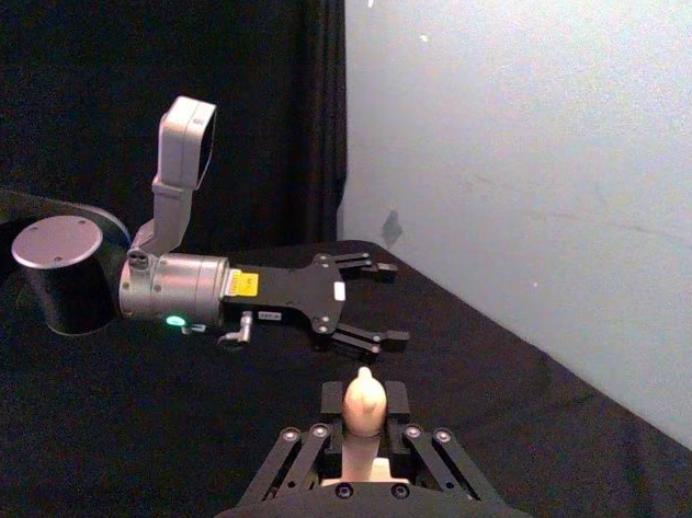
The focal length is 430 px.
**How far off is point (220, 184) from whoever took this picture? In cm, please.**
90.8 centimeters

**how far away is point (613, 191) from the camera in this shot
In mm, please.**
430 millimeters

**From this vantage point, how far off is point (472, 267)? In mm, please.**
633 millimeters

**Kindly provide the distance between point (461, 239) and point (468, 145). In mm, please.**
137 millimeters

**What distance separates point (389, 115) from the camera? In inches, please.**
30.6 inches

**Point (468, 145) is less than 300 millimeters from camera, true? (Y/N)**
N

